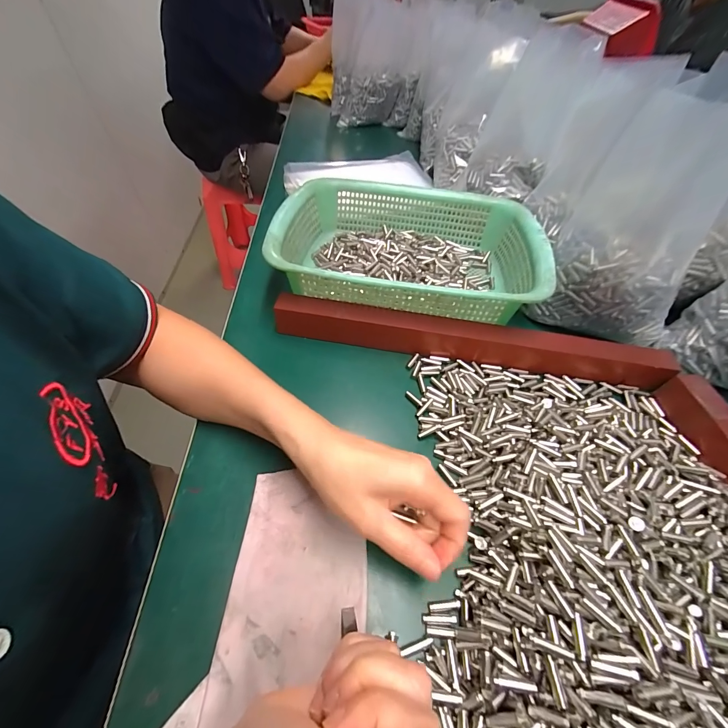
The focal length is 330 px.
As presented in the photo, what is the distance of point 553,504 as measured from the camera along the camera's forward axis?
230 mm

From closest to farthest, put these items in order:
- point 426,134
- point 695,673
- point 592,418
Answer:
point 695,673, point 592,418, point 426,134

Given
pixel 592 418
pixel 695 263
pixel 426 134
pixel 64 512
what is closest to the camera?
pixel 64 512

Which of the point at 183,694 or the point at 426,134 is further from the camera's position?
the point at 426,134

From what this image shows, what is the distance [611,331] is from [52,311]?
0.479m

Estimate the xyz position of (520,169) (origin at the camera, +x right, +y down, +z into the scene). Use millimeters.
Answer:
(217, -269, 461)

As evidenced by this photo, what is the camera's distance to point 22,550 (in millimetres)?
143

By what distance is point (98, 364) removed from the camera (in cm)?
23.0

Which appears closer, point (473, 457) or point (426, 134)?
point (473, 457)

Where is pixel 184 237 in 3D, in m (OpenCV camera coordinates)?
(-0.790, -0.556, 1.466)

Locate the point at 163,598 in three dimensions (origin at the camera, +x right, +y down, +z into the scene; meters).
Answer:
(-0.128, 0.150, 0.212)

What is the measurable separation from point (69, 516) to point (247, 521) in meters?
0.106

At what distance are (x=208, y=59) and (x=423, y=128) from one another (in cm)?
70.7

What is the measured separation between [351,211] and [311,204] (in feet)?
0.217

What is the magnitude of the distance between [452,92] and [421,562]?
75.6 cm

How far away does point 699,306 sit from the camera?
13.92 inches

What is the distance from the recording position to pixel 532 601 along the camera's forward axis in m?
0.196

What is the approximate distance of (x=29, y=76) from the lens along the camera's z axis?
97.7 cm

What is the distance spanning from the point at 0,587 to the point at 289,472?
159 mm

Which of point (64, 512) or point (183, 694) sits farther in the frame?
point (183, 694)

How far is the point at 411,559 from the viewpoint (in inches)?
7.68

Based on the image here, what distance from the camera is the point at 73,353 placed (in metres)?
0.200

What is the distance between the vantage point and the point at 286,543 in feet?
0.772
